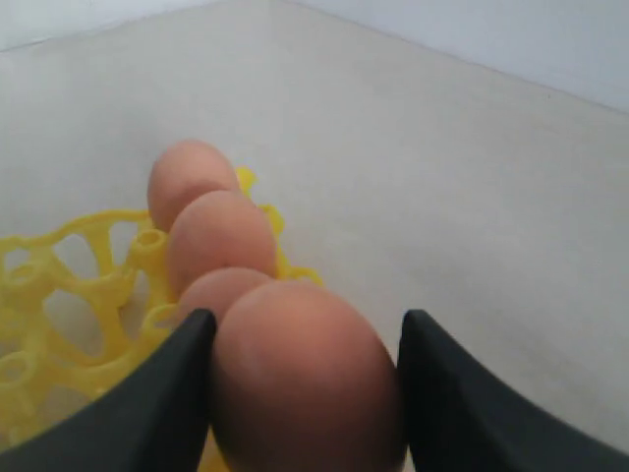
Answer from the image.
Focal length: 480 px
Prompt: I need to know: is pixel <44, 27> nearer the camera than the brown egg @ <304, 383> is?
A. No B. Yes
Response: A. No

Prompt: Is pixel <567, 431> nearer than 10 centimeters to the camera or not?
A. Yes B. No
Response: A. Yes

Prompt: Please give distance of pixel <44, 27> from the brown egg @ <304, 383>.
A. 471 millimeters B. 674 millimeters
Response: B. 674 millimeters

